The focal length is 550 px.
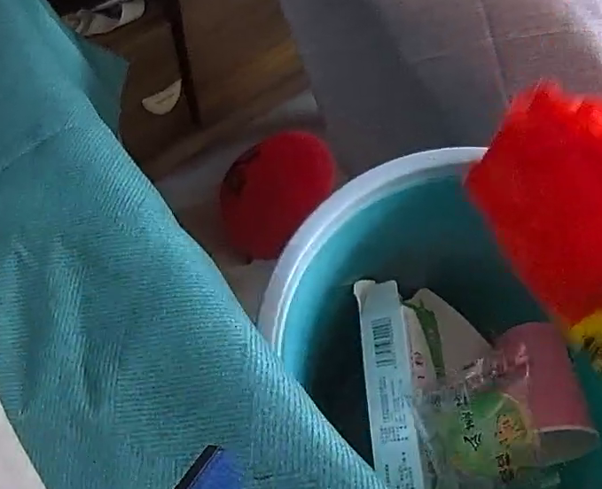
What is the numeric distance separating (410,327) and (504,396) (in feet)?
0.242

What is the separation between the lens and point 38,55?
0.267 metres

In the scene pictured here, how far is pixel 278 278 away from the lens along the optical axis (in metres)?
0.259

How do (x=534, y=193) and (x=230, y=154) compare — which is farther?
(x=230, y=154)

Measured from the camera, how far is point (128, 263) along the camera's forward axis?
200 millimetres

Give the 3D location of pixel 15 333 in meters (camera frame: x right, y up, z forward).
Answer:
(-0.113, -0.030, 0.189)

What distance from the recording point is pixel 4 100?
0.248m

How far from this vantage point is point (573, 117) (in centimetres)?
19.8

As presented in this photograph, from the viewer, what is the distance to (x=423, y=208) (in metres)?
0.310

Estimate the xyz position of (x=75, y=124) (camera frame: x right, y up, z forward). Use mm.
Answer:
(-108, 57, 237)

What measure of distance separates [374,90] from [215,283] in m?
0.289

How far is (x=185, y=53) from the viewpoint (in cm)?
54.2

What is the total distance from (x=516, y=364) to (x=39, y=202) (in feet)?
0.967

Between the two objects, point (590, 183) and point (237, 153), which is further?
point (237, 153)

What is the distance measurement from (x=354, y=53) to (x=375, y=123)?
0.067 m

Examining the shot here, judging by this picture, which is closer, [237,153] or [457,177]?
[457,177]

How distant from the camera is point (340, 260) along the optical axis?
0.310m

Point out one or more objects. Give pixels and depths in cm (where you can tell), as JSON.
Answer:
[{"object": "clear wrapper", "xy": [480, 443]}, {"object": "teal bin", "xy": [313, 265], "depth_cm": 27.6}]
